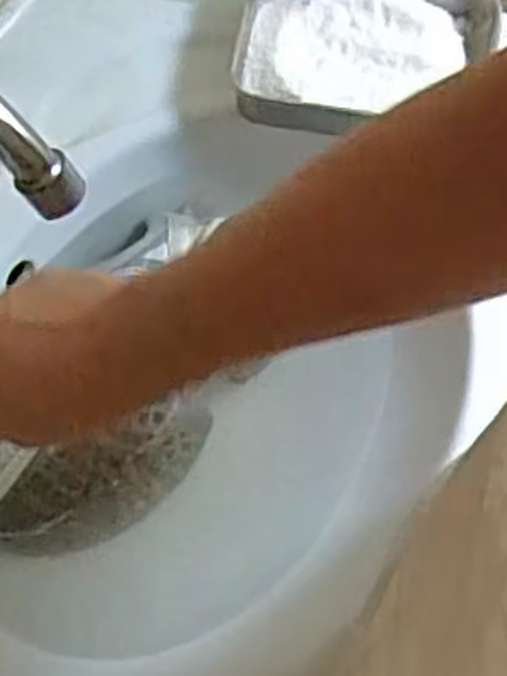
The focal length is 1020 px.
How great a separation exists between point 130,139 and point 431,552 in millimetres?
365

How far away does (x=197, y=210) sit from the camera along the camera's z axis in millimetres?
650

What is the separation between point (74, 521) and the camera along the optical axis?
577mm

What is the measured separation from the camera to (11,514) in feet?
1.826

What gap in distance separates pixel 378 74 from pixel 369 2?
4.7cm

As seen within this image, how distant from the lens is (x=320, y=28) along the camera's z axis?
591 mm

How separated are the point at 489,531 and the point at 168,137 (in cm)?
39.9

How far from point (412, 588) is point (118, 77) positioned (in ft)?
1.326

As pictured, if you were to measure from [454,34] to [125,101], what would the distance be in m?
0.199

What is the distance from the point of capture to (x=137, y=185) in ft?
2.044

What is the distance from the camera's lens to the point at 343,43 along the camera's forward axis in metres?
0.592

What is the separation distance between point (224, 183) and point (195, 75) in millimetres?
71

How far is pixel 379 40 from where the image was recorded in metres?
0.588

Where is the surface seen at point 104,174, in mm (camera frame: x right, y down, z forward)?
(-91, -100, 611)

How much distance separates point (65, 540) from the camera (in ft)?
1.920

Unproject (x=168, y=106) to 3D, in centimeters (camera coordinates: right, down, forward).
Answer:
(-5.2, -14.0, 60.4)

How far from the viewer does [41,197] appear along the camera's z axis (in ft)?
1.282

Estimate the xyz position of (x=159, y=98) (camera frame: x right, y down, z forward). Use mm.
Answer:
(-57, -146, 607)
